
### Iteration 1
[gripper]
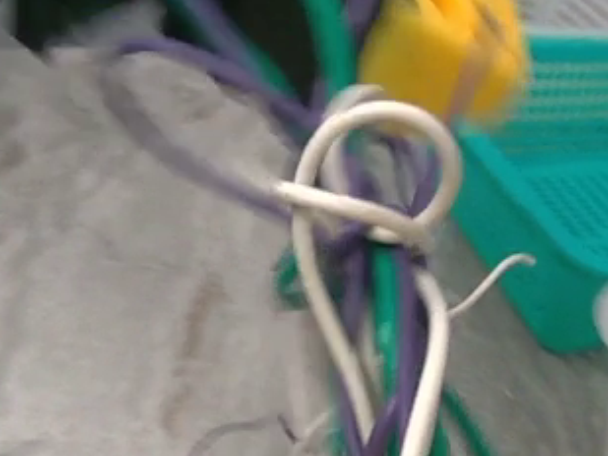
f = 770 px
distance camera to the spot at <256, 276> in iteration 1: 49 cm

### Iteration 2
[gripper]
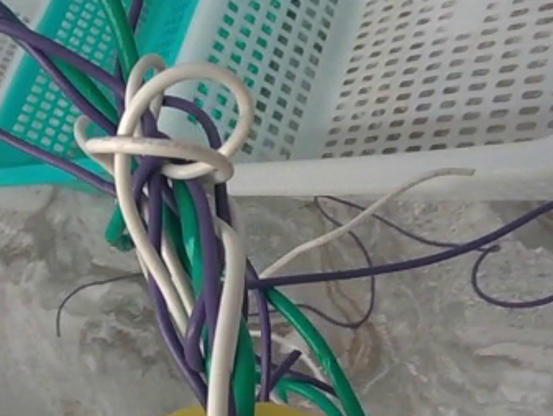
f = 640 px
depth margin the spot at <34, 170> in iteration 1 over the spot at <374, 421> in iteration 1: 47 cm
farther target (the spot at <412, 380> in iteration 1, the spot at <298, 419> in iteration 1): The spot at <298, 419> in iteration 1
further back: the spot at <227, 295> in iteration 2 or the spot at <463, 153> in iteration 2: The spot at <463, 153> in iteration 2
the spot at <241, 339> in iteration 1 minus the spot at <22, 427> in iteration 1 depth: 6 cm
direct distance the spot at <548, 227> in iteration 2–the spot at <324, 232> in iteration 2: 13 cm
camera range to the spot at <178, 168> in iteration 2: 8 cm
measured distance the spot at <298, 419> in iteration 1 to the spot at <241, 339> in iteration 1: 6 cm
